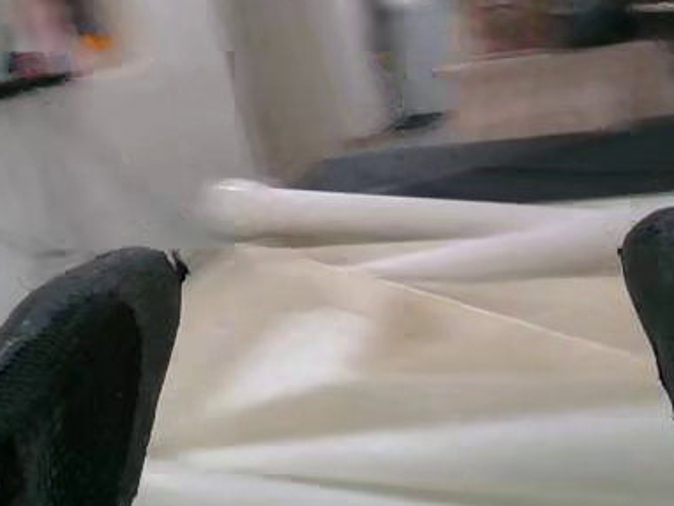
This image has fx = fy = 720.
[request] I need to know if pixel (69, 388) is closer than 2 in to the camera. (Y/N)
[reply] N
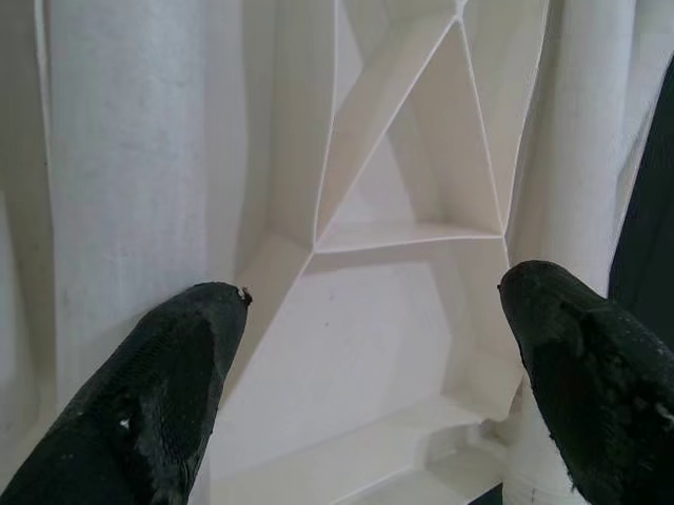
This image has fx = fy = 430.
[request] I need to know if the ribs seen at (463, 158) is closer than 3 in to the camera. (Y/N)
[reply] N
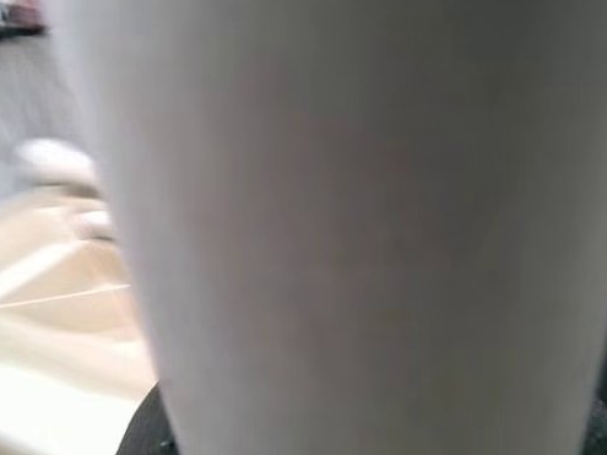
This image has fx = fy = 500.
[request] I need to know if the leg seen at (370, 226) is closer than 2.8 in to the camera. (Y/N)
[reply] Y
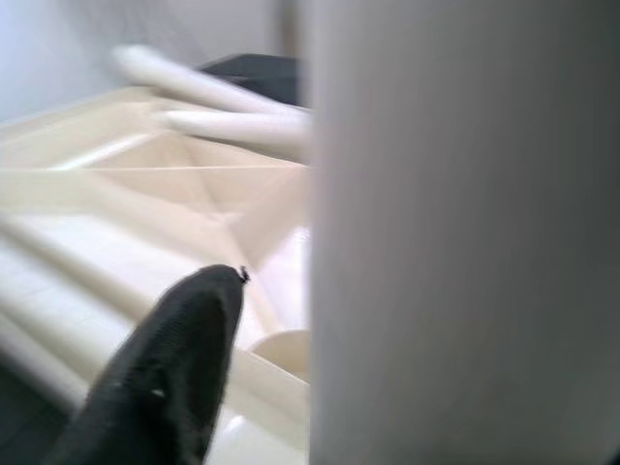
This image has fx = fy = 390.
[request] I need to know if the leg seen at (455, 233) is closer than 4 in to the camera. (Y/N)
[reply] Y
